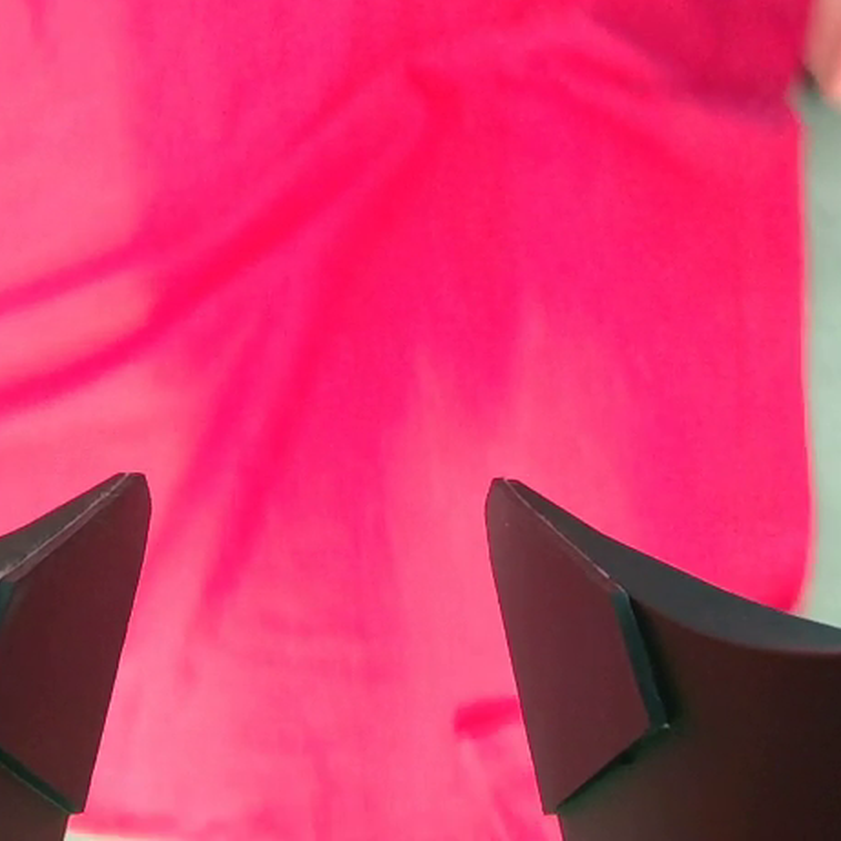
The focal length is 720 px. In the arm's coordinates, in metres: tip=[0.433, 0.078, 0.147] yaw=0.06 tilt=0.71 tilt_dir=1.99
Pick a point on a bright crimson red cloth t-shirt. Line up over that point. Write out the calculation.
Bright crimson red cloth t-shirt: pixel (336, 247)
Spot straight below the gripper: (416, 382)
Gap right in the picture ≈ -0.031 m
Gap up in the picture ≈ 0.050 m
Picture right, in the arm's axes = (cos(yaw), sin(yaw)) = (cos(0.06), sin(0.06)) = (0.998, 0.060)
Picture up, in the arm's axes = (-sin(yaw), cos(yaw)) = (-0.060, 0.998)
Move = gap right * picture right + gap up * picture up = -0.031 * (0.998, 0.060) + 0.050 * (-0.060, 0.998) = (-0.034, 0.048) m
New position = tip + move = (0.433, 0.078) + (-0.034, 0.048) = (0.399, 0.126) m
Distance to move = sqrt((-0.034)^2 + 0.048^2) = 0.059 m
Lined up to begin with (within 0.02 m)? 0.059 >= 0.02, so no
